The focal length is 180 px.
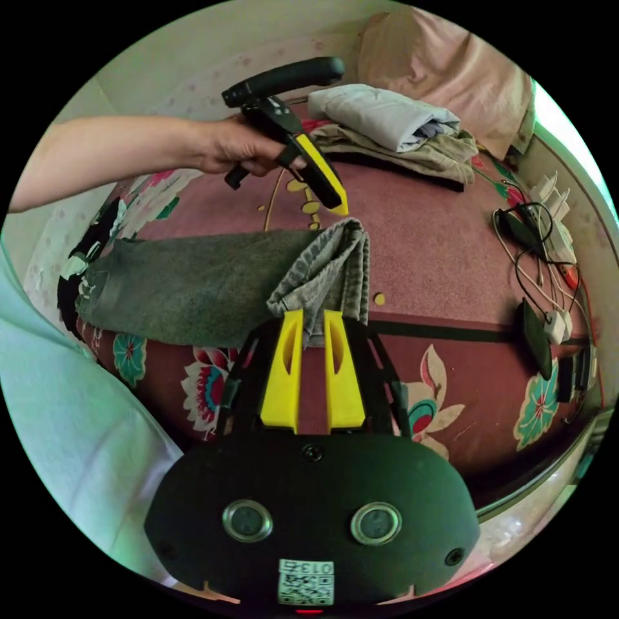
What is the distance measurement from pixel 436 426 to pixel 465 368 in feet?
0.402

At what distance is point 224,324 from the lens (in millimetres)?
335

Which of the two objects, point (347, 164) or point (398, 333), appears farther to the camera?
point (347, 164)

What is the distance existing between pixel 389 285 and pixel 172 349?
0.518m

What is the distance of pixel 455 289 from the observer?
0.302 metres

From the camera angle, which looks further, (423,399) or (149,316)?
(149,316)

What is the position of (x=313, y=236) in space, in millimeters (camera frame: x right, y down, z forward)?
(5, -165, 363)

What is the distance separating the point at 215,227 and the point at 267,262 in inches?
9.87

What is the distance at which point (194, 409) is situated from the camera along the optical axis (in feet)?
1.043

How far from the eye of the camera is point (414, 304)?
12.20 inches

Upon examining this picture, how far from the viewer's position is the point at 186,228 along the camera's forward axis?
18.71 inches

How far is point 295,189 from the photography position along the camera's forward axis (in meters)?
0.457

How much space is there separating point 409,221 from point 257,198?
426 mm

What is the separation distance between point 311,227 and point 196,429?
1.755 ft

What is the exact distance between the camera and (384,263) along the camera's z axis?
0.343 meters

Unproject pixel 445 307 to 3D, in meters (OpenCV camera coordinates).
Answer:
(0.267, -0.015, 0.297)

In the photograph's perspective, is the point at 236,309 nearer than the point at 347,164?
Yes

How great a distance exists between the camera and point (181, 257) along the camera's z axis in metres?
0.424

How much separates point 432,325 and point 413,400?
14.1 centimetres

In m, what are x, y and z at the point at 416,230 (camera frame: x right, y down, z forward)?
(0.250, -0.198, 0.355)

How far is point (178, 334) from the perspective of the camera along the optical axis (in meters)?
0.343
